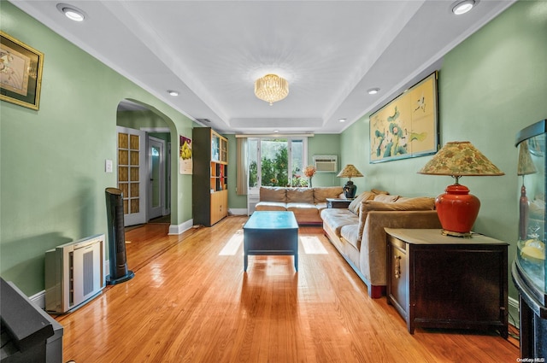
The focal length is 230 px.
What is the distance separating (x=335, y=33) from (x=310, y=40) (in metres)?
0.27

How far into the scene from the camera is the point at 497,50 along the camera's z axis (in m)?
1.83

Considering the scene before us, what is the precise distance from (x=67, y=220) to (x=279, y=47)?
280 cm

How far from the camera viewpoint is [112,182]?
2.77m

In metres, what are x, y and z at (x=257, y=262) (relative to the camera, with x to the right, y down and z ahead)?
(-0.21, 1.07, 3.03)

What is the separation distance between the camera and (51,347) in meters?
1.01

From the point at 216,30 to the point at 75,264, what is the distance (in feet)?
8.23

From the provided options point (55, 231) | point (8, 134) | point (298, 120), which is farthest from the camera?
point (298, 120)

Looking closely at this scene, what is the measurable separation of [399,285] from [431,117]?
1.92 metres

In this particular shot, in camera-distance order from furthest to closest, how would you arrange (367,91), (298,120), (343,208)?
1. (298,120)
2. (343,208)
3. (367,91)

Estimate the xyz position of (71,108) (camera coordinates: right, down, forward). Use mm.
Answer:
(-1925, -692, 2195)

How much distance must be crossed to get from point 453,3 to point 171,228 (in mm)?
4881

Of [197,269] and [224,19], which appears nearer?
[224,19]

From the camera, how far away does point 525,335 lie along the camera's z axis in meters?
0.99

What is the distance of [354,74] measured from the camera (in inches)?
131

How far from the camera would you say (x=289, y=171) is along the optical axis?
699 cm

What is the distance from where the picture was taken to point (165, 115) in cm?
403

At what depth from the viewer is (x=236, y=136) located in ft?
22.0

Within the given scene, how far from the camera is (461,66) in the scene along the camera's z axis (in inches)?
86.5

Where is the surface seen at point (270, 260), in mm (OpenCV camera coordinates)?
(-40, 1069, 3100)

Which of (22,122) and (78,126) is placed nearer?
(22,122)

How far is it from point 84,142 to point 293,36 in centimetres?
242

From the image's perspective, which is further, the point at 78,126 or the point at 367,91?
the point at 367,91
